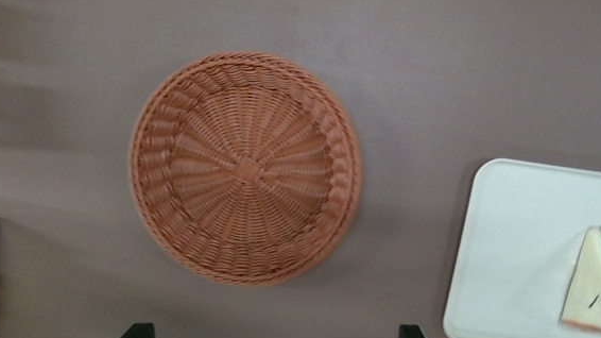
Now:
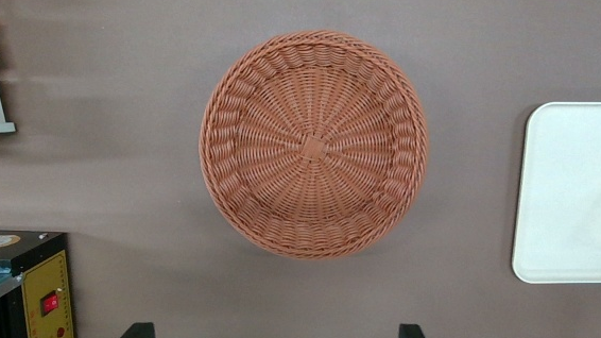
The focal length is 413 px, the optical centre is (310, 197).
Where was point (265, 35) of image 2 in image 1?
[216, 49]
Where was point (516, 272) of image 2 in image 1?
[446, 330]
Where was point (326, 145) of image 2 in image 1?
[261, 169]
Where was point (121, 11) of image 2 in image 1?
[76, 5]
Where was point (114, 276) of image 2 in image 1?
[37, 269]
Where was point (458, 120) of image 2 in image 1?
[402, 163]
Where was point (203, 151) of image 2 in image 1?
[132, 158]
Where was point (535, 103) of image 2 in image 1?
[485, 157]
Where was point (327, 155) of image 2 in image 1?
[261, 179]
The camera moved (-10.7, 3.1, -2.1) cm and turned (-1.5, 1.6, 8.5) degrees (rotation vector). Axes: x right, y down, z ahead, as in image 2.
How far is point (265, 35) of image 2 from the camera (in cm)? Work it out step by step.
In image 1: (216, 49)
Lens distortion: small
Corrected for the turn = (216, 49) rotated by (1.5, -1.6, -8.5) degrees = (181, 52)
Parallax in x = 181 - 265 = -84 px
Pixels from centre = 181 - 310 = -129 px
Depth = (focal length * move right - pixels from centre * move ahead) / parallax = (413 * (-10.7) - (-129) * (-2.1)) / (-84) = (-4419.1 - 270.9) / (-84) = -4690 / (-84) = 55.8 cm
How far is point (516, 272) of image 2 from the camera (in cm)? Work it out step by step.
In image 1: (446, 330)
Lens distortion: small
Corrected for the turn = (446, 330) rotated by (1.5, -1.6, -8.5) degrees = (449, 297)
Parallax in x = 449 - 516 = -67 px
Pixels from centre = 449 - 310 = 139 px
Depth = (focal length * move right - pixels from centre * move ahead) / parallax = (413 * (-10.7) - 139 * (-2.1)) / (-67) = (-4419.1 - (-291.9)) / (-67) = -4127.2 / (-67) = 61.6 cm
